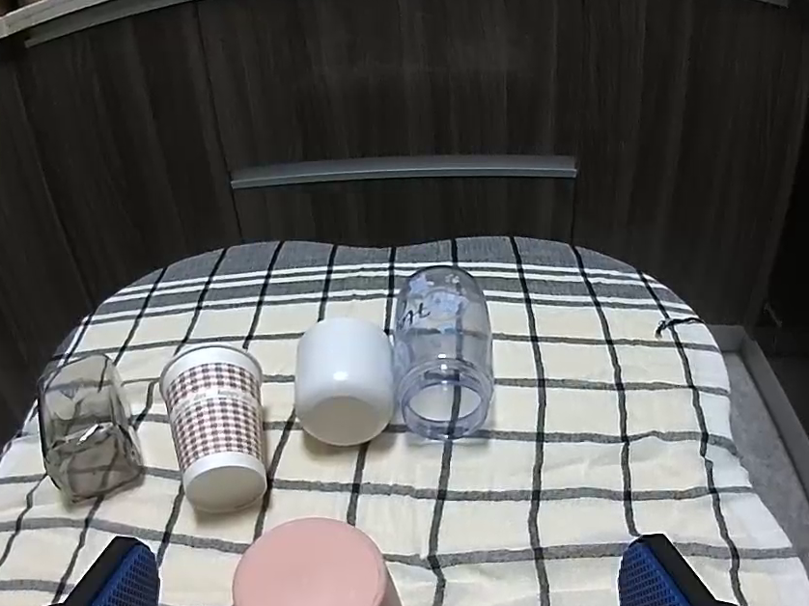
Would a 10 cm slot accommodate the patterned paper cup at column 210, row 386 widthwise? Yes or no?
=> yes
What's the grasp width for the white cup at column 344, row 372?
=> That'd be about 6.2 cm.
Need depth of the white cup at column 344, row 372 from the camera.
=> Maybe 36.8 cm.
